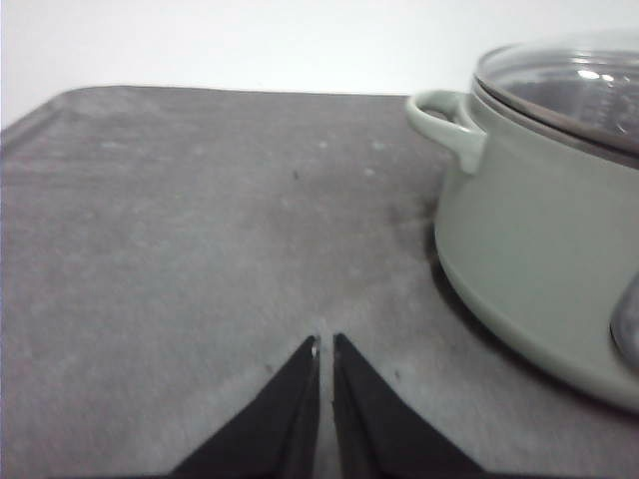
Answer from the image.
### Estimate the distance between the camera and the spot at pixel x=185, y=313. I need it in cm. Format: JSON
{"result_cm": 29.6}

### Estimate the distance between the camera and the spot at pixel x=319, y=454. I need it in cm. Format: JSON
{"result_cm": 21.9}

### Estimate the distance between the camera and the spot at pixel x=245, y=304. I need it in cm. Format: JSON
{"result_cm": 30.5}

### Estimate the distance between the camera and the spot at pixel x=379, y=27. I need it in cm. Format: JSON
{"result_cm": 66.6}

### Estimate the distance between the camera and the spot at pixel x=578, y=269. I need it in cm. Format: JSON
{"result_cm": 20.6}

